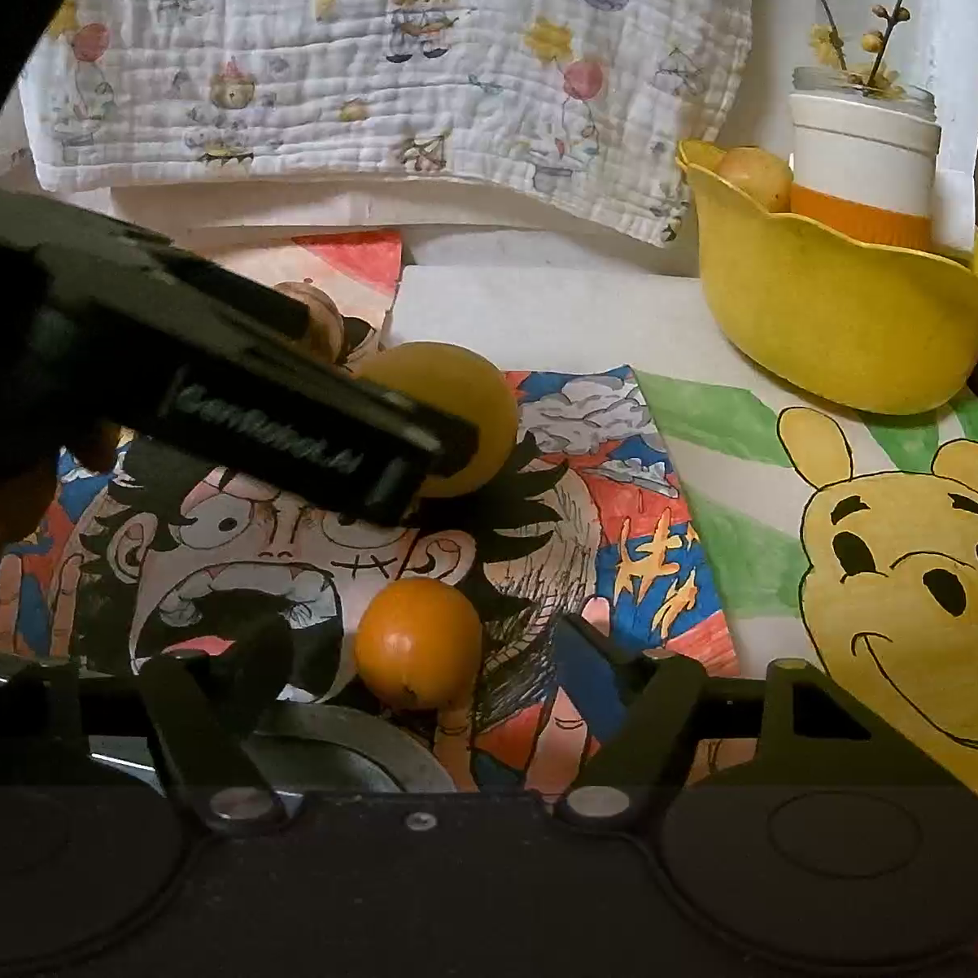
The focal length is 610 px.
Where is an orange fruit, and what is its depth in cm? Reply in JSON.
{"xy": [416, 641], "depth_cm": 14.4}
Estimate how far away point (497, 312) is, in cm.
34.0
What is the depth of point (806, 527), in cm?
19.9
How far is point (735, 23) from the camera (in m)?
0.24
